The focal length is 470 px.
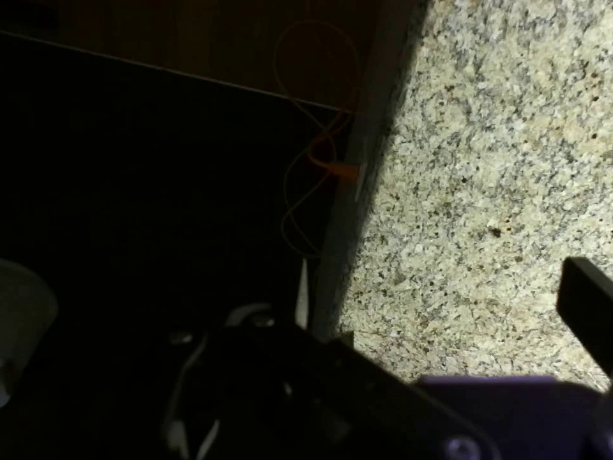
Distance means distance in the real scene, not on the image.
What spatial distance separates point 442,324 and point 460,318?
0.021 meters

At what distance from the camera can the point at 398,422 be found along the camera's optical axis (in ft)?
0.241

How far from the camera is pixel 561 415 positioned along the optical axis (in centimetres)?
8.3

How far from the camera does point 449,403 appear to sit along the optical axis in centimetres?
8.8

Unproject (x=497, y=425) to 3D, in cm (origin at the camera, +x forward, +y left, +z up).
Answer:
(8.2, -3.4, -3.5)

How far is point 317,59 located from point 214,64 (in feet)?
0.893

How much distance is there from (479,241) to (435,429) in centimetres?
40.8

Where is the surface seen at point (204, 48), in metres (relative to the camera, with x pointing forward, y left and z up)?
(1.251, 0.262, 0.472)

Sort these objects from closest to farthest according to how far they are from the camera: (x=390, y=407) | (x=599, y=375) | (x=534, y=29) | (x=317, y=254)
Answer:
(x=390, y=407) → (x=534, y=29) → (x=599, y=375) → (x=317, y=254)

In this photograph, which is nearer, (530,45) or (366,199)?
(530,45)

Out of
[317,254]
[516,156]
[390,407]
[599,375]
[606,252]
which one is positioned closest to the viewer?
[390,407]

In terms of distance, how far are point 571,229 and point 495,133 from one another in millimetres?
130

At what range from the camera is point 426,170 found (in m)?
0.421

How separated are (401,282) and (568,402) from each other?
399 mm

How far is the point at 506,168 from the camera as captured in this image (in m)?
0.412

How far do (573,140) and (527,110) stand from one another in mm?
52

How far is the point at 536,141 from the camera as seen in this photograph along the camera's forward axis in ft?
1.303

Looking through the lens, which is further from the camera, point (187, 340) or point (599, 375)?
point (599, 375)

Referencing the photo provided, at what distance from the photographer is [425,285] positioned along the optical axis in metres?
0.481

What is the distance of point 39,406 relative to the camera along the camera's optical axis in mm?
1701

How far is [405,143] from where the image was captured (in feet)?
1.352

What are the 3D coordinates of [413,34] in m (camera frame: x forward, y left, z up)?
(0.372, -0.087, 0.158)

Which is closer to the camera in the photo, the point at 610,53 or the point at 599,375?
the point at 610,53
